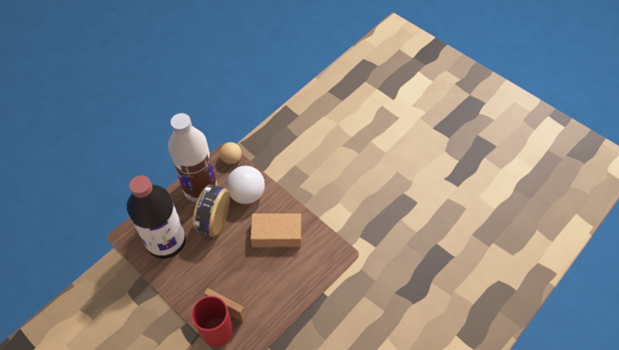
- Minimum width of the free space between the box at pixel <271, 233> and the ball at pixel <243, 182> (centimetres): 2.4 centimeters
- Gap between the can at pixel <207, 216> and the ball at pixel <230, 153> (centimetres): 7.3 centimeters
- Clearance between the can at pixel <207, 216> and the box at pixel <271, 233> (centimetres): 4.6 centimeters
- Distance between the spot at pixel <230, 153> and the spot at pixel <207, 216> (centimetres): 15.7 centimeters
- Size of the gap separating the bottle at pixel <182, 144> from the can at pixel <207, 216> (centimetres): 0.9 centimeters
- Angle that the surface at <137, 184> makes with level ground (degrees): 0 deg
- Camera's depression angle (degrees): 58 deg
